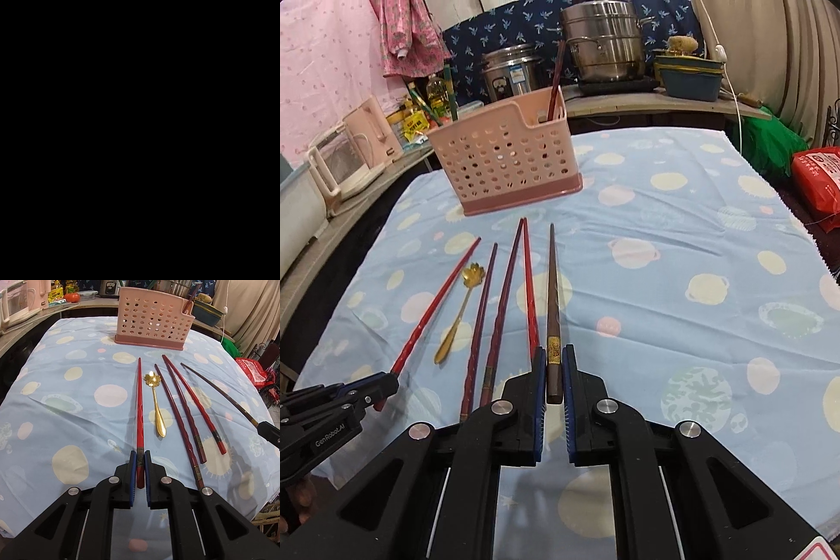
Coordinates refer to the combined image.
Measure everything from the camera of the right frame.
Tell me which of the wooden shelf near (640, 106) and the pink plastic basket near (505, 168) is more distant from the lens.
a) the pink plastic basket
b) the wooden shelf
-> b)
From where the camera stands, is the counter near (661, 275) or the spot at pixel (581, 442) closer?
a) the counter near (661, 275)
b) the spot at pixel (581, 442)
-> b)
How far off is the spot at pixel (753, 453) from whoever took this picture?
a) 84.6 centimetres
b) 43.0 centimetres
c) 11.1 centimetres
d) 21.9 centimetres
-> c)
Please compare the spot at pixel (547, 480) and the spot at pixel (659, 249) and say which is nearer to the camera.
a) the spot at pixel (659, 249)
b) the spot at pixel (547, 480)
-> b)
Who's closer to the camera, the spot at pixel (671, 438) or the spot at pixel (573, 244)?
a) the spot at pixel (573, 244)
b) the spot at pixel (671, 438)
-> b)
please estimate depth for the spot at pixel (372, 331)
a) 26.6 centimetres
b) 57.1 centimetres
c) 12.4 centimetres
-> a)
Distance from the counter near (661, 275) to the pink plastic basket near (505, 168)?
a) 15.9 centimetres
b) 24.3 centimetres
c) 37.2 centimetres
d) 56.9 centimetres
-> b)
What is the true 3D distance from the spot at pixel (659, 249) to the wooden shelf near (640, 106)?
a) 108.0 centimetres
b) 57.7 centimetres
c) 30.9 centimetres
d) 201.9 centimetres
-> b)
